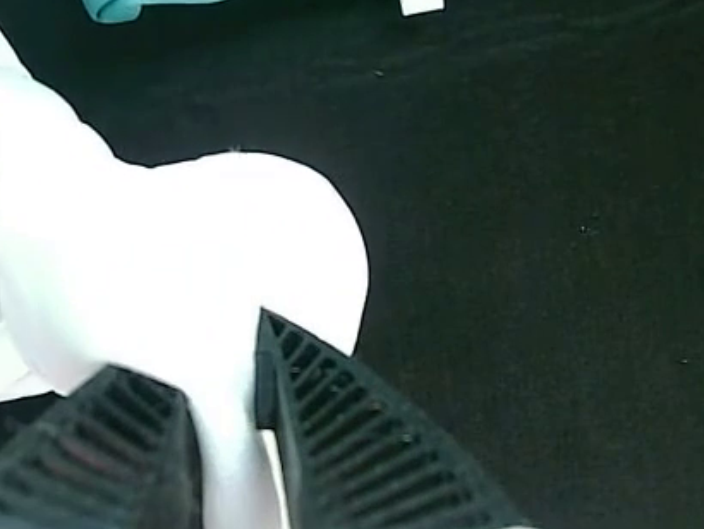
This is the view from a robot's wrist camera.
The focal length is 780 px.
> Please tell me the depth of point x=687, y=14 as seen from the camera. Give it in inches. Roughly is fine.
around 11 in
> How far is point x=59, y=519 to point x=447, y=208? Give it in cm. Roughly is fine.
around 22 cm
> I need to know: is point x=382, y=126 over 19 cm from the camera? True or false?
true
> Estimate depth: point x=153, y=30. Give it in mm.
around 255 mm
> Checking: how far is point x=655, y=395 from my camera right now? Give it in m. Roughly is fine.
around 0.31 m
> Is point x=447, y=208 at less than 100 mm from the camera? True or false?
false
